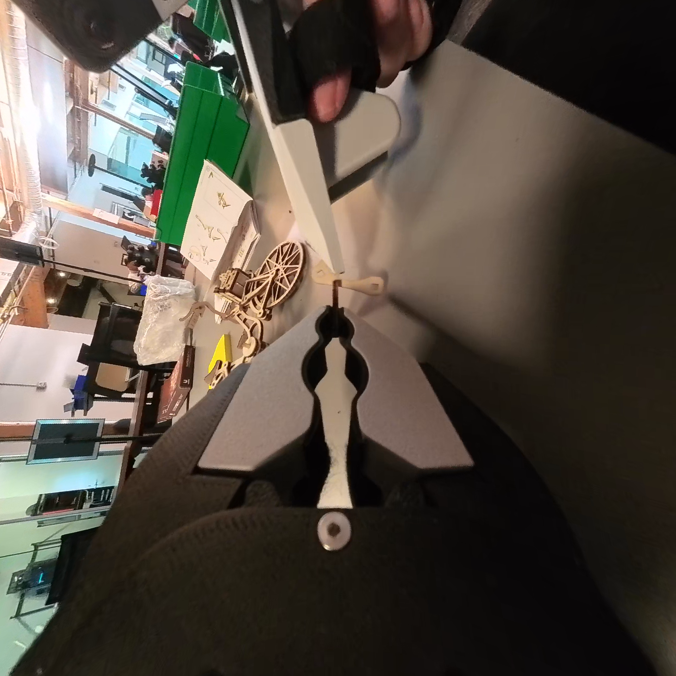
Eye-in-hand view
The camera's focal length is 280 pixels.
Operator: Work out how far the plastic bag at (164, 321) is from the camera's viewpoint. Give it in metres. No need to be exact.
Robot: 0.59
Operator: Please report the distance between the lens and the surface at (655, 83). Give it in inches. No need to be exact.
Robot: 3
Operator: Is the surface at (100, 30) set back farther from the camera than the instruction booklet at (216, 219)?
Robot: nope
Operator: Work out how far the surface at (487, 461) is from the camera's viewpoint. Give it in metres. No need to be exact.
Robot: 0.07
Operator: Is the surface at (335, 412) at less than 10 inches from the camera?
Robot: yep
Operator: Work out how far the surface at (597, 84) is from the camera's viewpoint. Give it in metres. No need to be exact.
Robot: 0.09
